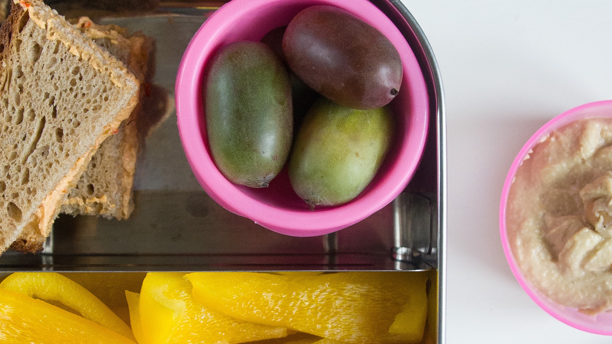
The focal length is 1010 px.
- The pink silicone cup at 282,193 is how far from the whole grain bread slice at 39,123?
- 0.074 m
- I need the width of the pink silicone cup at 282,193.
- 0.070 m
